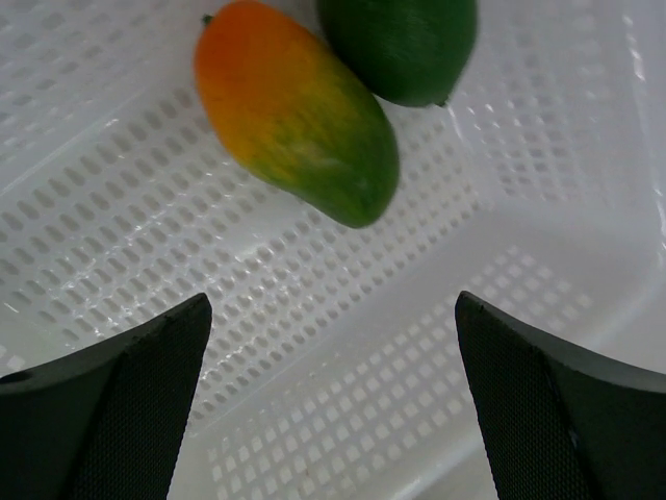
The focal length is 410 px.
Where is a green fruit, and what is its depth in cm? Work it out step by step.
Location: (400, 47)
Endpoints: (336, 53), (470, 53)
Apparent span = 470 − 336 = 134 px
Actual span ≈ 5.9 cm
Distance = focal length × actual span / apparent span = 410 × 5.9 / 134 = 18.1 cm
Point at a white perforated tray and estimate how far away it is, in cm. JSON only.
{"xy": [342, 345], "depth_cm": 28.0}
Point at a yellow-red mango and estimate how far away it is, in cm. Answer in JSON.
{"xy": [298, 109], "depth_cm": 16.3}
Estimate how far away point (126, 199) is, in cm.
21.2
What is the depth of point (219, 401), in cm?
27.6
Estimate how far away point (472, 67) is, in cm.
22.4
